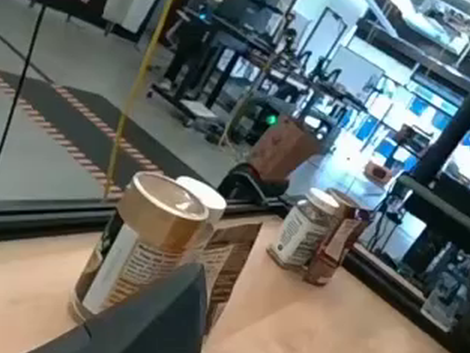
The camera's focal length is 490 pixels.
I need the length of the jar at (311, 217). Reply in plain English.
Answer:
Measured end to end, the jar at (311, 217) is approximately 109 mm.
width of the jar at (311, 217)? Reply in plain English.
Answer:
To fit around the jar at (311, 217), the fingers should spread 52 mm.
